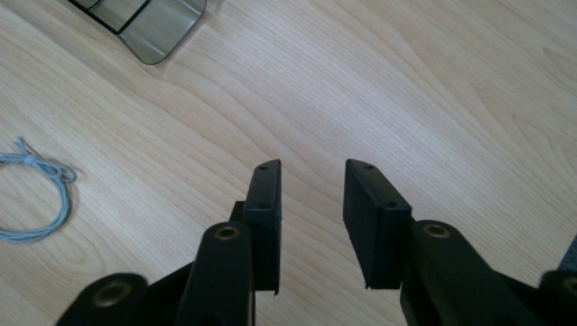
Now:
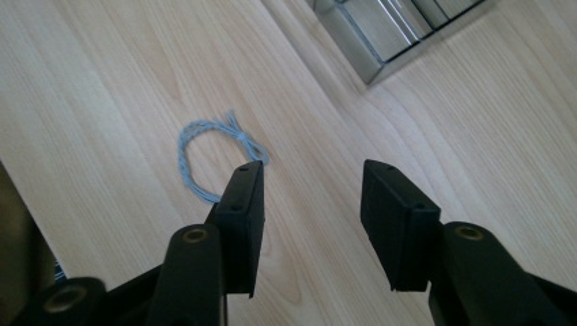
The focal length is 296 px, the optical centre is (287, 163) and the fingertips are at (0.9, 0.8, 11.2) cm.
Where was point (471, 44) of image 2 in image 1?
out of view
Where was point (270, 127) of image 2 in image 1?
[68, 140]
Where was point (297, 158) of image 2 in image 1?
[106, 162]
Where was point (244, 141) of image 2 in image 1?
[33, 163]
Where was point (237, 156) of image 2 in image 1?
[41, 183]
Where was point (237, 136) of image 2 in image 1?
[24, 161]
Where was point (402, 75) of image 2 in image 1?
[190, 44]
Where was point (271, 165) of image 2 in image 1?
[80, 178]
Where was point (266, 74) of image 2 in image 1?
[48, 88]
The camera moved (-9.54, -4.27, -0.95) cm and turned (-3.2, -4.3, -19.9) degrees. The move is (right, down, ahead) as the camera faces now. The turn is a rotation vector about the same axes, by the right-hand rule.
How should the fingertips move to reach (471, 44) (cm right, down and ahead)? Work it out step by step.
In image 1: out of view, so can't triangulate
Depth ≈ 20.4 cm
Right of the camera ≈ 12.8 cm
Down from the camera ≈ -8.4 cm
Offset = (right, down, depth) − fingertips = (12.8, -8.4, 20.4) − (0.9, 0.8, 11.2) = (11.9, -9.2, 9.2) cm
Is that point where the fingertips would close? no
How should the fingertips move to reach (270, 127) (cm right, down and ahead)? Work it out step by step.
In image 1: (68, 140)
Lens distortion: small
With the camera's turn undone = (68, 140) rotated by (3.2, 4.3, 19.9) degrees = (120, 58)
Disparity in x = 120 − 270 = -150 px
Pixels from centre = 120 − 287 = -167 px
Depth = (focal length × move right − pixels from centre × move ahead) / disparity = (296 × (-9.54) − (-167) × (-0.95)) / (-150) = (-2823.84 − 158.65) / (-150) = -2982.49 / (-150) = 19.9 cm
Right of the camera = (x − centre x) × depth / focal length = (270 − 287) × 19.9 / 296 = -1.1 cm
Down from the camera = (y − centre y) × depth / focal length = (127 − 163) × 19.9 / 296 = -2.4 cm
Offset = (right, down, depth) − fingertips = (-1.1, -2.4, 19.9) − (0.9, 0.8, 11.2) = (-2.0, -3.2, 8.7) cm
Is that point where the fingertips would close? no
